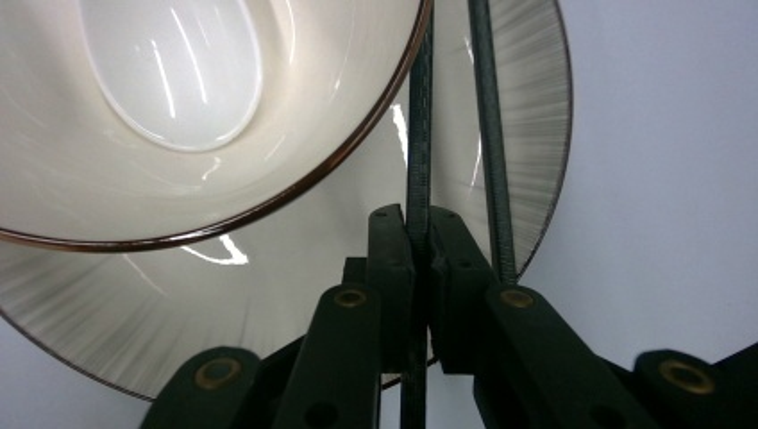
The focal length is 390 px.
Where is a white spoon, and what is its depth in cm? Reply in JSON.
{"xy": [174, 50], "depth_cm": 10.4}
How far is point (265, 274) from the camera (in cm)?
13.4
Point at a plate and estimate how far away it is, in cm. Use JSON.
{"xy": [122, 311], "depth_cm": 11.9}
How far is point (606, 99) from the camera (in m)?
0.157
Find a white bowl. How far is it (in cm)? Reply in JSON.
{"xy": [67, 136], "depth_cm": 10.1}
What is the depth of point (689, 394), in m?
0.052
